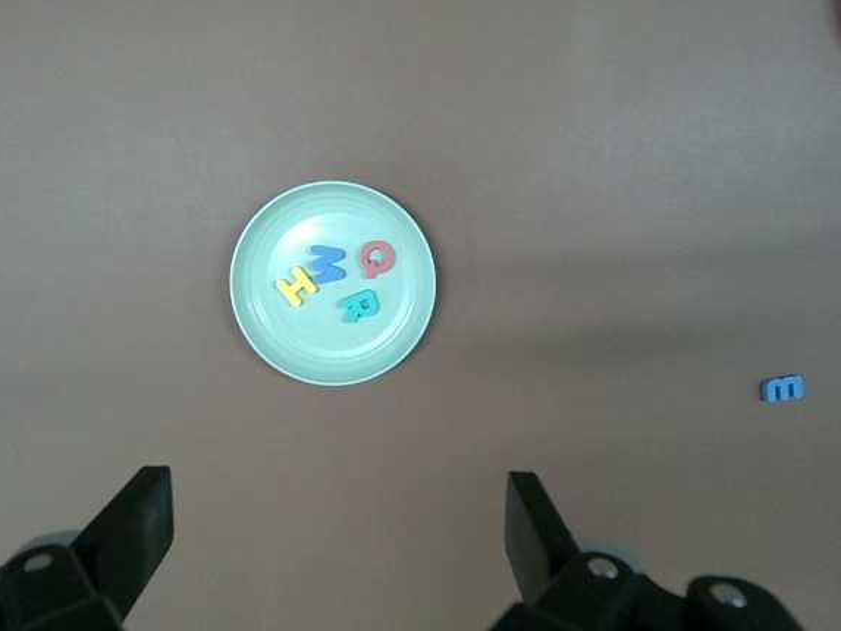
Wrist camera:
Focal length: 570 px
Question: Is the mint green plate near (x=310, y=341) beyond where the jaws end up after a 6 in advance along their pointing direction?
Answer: yes

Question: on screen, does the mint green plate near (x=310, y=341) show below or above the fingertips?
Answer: above

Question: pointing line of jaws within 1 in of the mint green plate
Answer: no

